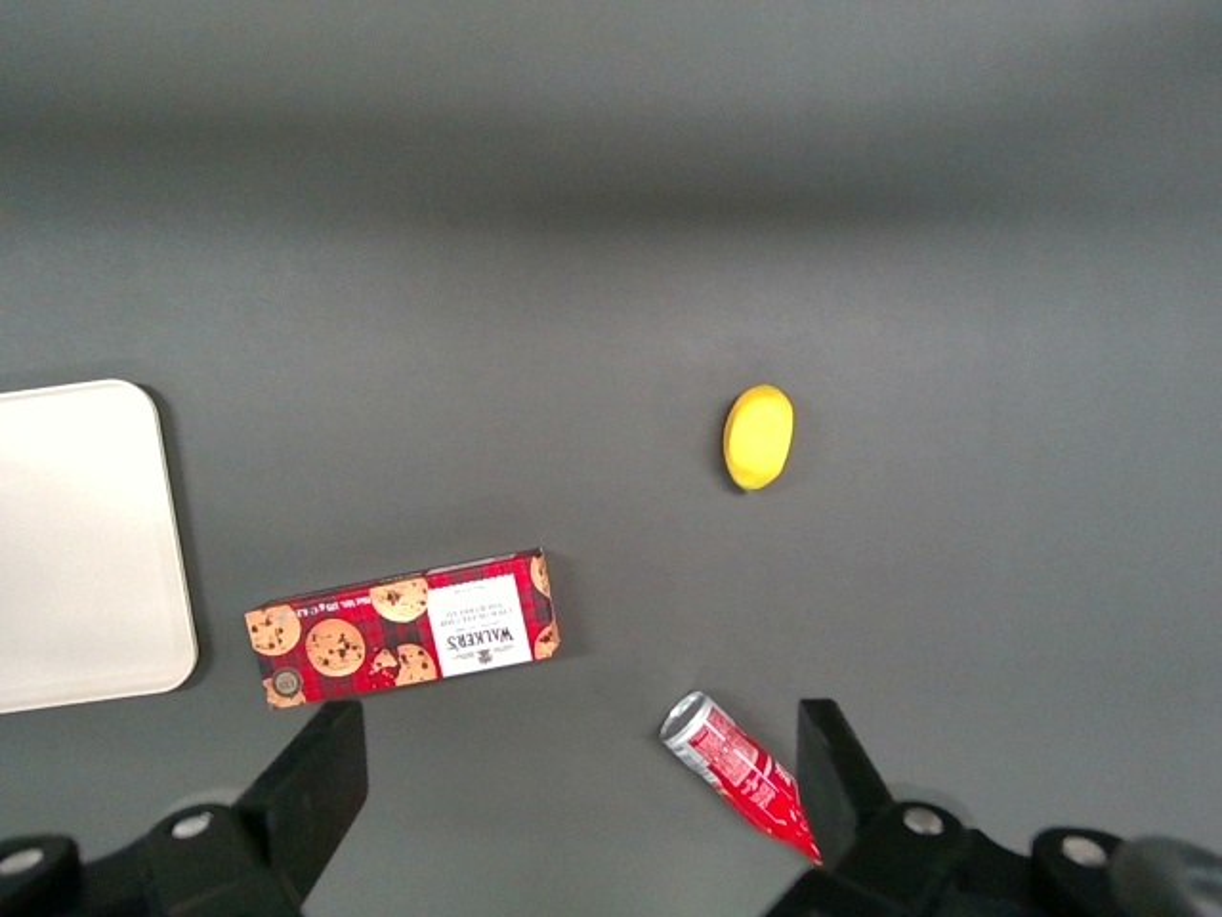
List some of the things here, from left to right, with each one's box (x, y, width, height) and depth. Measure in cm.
1. red cookie box: [244, 548, 315, 161]; 56.7 cm
2. red soda can: [659, 692, 164, 173]; 57.0 cm
3. yellow lemon: [724, 384, 68, 107]; 54.5 cm

